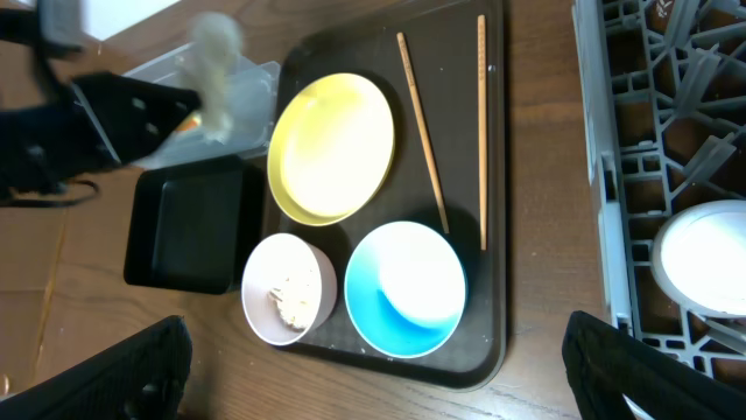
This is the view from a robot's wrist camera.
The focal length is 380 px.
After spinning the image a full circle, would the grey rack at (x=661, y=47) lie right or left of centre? right
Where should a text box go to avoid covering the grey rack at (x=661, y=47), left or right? left
